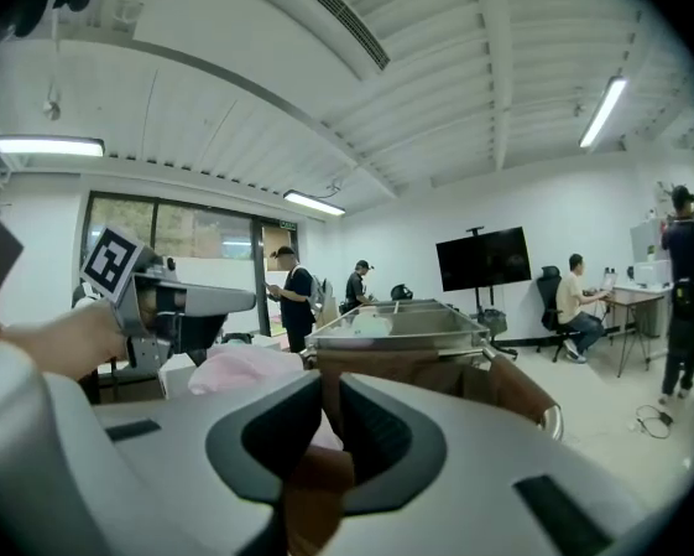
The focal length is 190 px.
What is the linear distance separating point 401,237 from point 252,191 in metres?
2.631

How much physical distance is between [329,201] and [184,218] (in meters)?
2.468

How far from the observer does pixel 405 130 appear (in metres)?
1.846

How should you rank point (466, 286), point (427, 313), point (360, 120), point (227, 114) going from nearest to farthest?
point (427, 313), point (227, 114), point (360, 120), point (466, 286)

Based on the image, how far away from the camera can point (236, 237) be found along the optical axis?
8.977 ft

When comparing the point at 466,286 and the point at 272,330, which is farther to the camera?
the point at 272,330

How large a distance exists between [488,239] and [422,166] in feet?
4.848

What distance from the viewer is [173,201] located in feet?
6.318

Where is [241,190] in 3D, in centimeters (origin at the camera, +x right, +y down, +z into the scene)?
(-155.2, -132.1, 239.5)

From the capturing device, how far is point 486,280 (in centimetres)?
223.8

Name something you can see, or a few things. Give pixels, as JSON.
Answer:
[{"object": "brown fabric", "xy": [313, 487]}]

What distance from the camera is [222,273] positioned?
2.506 meters

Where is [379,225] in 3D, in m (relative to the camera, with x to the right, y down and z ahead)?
(0.629, -1.004, 3.552)

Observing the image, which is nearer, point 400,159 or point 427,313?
point 427,313

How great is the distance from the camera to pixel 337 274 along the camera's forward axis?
395.0 centimetres

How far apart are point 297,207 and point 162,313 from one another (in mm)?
3489

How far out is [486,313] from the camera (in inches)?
86.59

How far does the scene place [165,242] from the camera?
72.91 inches
